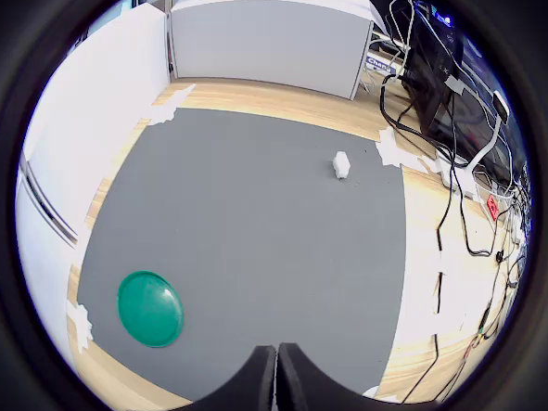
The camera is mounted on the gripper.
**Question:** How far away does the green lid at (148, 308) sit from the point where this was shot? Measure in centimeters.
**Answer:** 22.1 cm.

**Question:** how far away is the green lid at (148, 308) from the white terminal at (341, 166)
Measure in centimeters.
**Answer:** 27.6 cm.

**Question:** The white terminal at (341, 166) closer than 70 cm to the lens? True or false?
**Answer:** True.

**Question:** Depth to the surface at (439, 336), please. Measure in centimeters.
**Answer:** 20.8 cm.

